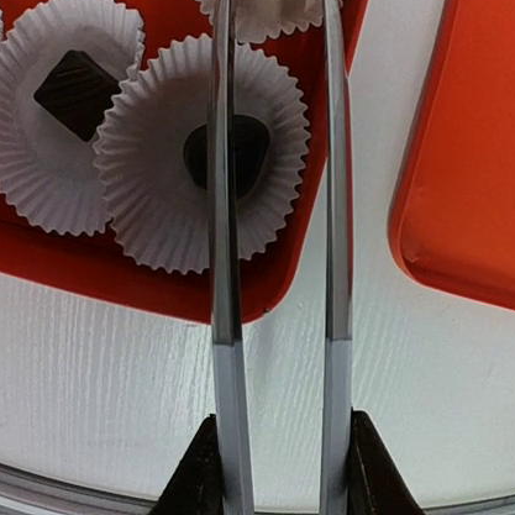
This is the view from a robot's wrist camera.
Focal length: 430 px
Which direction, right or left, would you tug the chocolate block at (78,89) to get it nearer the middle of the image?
Right

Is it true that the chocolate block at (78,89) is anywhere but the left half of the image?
No

